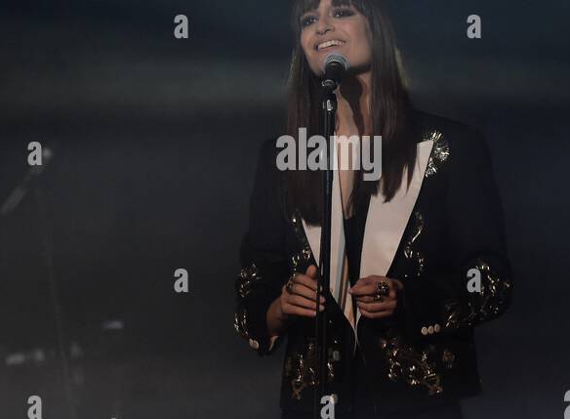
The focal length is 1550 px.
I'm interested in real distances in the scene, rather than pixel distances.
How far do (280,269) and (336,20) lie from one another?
73cm

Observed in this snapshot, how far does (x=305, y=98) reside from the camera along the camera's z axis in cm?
451

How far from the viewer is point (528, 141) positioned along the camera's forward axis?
474 cm

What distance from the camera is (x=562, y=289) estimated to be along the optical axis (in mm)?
4745

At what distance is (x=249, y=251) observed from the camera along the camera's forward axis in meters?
4.36

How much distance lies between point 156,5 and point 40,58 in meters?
0.39

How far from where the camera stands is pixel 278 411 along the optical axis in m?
4.76

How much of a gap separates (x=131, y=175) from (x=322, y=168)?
2.47ft

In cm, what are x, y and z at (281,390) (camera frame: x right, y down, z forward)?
(-1, 51, 436)

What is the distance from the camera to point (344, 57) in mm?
4147

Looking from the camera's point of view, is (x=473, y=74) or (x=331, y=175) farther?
(x=473, y=74)

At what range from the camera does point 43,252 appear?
479 centimetres

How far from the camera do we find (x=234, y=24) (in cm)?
479

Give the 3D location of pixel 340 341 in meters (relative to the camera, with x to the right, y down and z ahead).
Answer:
(0.15, 0.36, 4.25)

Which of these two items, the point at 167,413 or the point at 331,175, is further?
the point at 167,413

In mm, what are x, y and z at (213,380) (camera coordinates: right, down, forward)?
(-220, 524, 4769)

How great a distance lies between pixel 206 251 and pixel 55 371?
59cm

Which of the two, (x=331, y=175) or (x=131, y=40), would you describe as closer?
(x=331, y=175)

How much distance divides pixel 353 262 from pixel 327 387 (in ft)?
1.17

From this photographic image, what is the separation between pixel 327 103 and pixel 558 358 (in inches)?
56.8

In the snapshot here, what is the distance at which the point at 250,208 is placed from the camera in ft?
14.8
